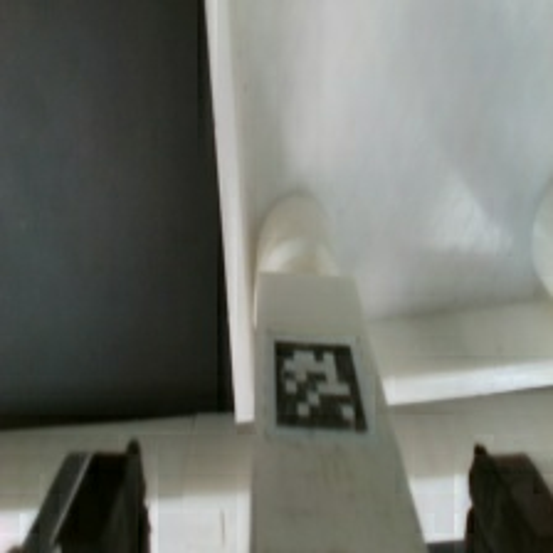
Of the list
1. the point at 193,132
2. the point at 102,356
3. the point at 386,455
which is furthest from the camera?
the point at 102,356

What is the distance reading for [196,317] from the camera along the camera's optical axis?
0.172 m

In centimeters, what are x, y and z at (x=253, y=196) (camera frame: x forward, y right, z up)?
(15.7, -1.1, 1.7)

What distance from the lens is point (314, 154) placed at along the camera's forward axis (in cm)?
15.4

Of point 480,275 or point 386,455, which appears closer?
point 386,455

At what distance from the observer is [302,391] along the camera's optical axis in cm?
8.9

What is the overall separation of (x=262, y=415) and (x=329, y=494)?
0.018m

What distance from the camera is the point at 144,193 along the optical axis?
0.516ft

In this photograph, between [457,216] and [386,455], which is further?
[457,216]

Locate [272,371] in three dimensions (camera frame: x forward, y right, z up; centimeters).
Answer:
(9.2, -0.2, -1.3)

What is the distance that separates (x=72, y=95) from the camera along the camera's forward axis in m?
0.147

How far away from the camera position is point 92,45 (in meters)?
0.142

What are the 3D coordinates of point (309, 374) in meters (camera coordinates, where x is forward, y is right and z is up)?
(0.093, 0.007, -0.014)

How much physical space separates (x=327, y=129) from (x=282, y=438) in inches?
3.51

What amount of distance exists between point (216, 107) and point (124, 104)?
4.6 cm

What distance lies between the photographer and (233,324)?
0.448 feet

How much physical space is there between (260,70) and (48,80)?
0.079 m

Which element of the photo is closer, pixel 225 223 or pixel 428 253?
pixel 225 223

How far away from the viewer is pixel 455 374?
150 mm

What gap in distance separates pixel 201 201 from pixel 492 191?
119 millimetres

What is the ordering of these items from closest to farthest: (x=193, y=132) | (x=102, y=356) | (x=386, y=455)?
1. (x=386, y=455)
2. (x=193, y=132)
3. (x=102, y=356)

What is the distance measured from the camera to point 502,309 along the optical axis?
17.2 cm

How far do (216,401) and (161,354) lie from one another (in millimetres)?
28
